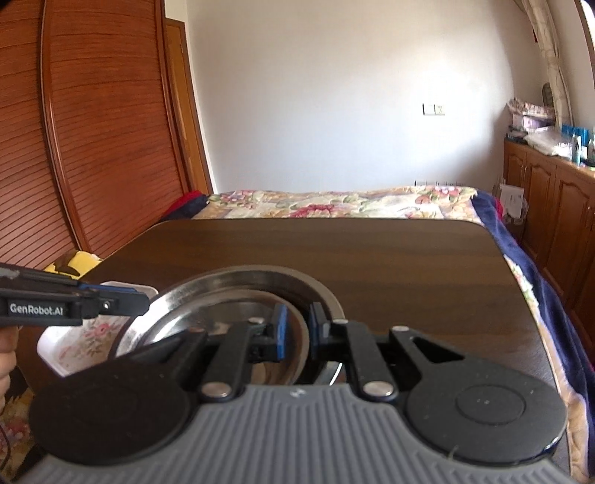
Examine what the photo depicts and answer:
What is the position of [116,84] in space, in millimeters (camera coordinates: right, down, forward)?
(-783, -689, 831)

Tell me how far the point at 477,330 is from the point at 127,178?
1.24m

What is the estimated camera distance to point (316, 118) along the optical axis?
191.5 centimetres

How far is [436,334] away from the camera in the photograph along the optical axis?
20.3 cm

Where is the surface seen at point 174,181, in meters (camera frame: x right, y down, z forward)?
(-0.639, -0.329, 1.278)

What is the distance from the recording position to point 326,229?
1.374 feet

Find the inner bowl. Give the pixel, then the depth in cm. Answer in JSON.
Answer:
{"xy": [223, 317], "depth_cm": 18.1}

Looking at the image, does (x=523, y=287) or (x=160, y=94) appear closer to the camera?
(x=523, y=287)

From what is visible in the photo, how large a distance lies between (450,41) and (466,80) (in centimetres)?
31.5

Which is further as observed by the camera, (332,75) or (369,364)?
(332,75)

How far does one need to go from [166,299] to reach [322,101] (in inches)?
79.35

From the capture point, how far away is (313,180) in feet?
7.08

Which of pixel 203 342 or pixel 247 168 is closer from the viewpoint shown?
pixel 203 342

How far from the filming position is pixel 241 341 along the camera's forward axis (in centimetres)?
7.9

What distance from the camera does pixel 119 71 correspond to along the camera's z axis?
0.82 meters

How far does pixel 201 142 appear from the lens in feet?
7.17

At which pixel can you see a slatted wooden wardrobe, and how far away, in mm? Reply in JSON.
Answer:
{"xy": [93, 130], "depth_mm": 778}

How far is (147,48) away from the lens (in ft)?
3.07

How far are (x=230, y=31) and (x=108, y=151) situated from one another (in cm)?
164.7
